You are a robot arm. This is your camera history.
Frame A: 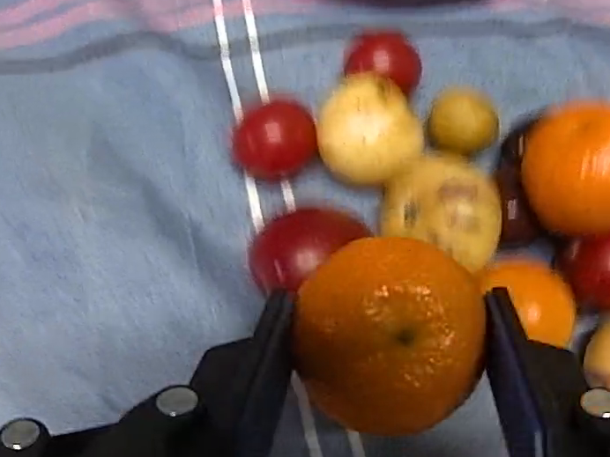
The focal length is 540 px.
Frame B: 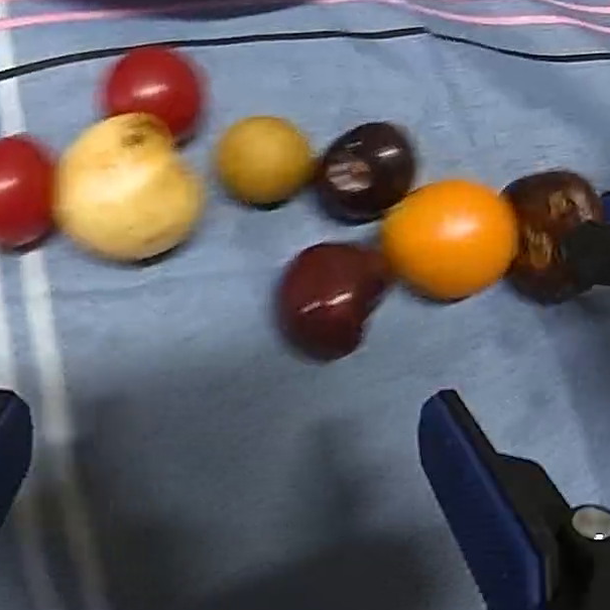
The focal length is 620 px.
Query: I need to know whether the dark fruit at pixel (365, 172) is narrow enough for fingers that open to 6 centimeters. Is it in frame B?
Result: yes
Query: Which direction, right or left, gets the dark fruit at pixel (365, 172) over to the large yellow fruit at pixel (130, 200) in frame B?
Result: left
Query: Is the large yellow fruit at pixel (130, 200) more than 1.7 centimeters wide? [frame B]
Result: yes
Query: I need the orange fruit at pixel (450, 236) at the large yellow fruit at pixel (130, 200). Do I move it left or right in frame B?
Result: left
